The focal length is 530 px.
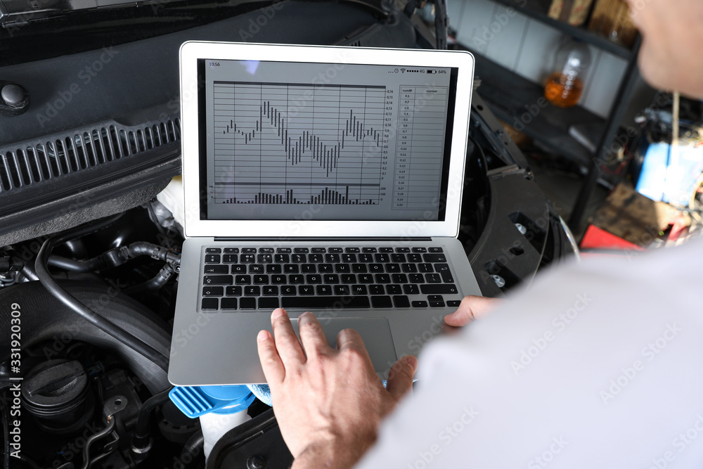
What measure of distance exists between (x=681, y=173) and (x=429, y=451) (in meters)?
2.03

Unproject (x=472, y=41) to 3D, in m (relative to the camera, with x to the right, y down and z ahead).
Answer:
(0.67, -1.06, 2.92)

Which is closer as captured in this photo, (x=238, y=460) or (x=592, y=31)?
(x=238, y=460)

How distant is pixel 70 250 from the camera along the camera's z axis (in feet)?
2.93

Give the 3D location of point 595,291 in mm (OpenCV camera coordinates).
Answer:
(161, 37, 349)

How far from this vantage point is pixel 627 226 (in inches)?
71.8

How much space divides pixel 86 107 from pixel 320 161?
1.10 feet

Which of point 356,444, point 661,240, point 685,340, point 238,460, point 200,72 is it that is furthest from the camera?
point 661,240

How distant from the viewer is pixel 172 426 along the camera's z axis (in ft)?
2.56

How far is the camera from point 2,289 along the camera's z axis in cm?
76

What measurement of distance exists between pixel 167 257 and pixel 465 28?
257 centimetres

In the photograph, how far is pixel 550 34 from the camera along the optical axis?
2590 millimetres

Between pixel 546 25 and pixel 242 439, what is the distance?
247cm

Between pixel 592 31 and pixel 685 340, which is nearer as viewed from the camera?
pixel 685 340

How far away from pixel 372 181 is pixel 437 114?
0.48 ft

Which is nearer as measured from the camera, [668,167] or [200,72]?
[200,72]

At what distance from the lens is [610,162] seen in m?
2.26

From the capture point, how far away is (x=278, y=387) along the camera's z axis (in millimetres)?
556

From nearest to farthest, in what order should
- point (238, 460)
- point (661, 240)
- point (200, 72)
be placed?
point (238, 460) → point (200, 72) → point (661, 240)

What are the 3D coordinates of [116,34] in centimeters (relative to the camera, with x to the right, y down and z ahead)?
(-36, -30, 80)

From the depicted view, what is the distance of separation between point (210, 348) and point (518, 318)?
0.45m

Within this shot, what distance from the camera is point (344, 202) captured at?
86 cm

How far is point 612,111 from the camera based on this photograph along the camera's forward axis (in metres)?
2.09
